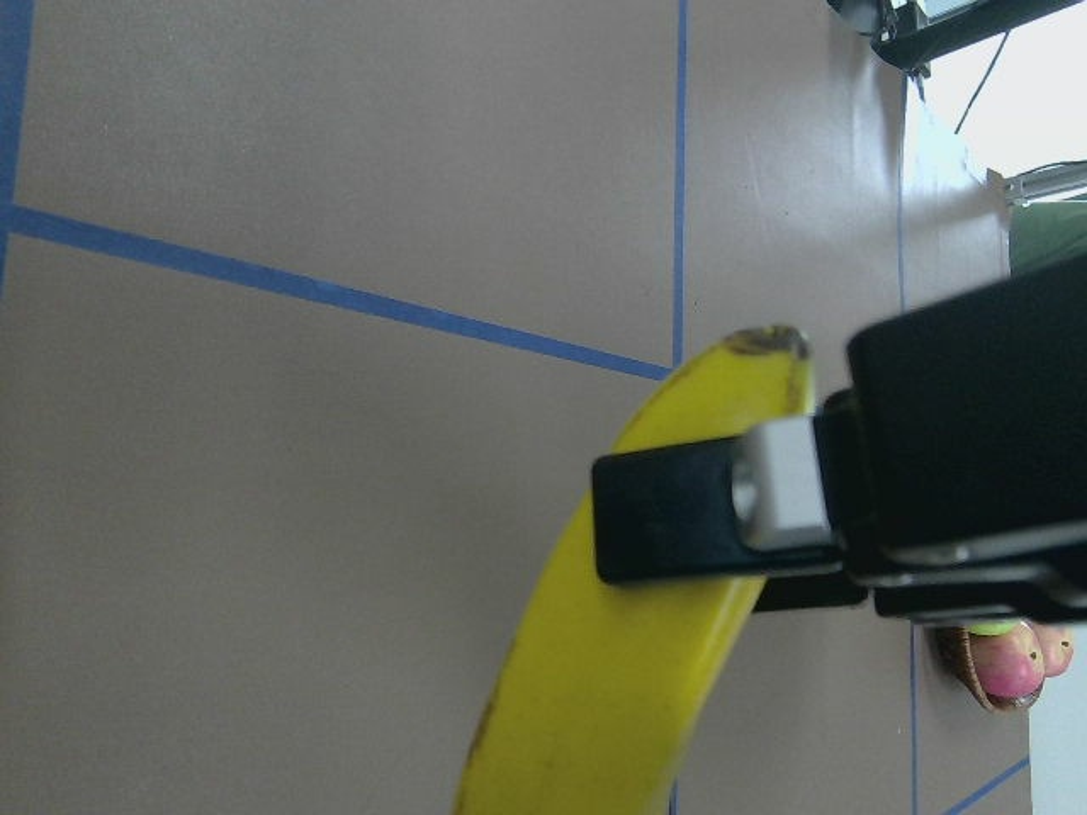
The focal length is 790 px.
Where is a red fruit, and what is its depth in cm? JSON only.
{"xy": [1009, 663], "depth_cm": 82.0}
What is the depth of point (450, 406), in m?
0.407
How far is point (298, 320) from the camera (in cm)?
34.9
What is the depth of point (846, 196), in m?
0.764
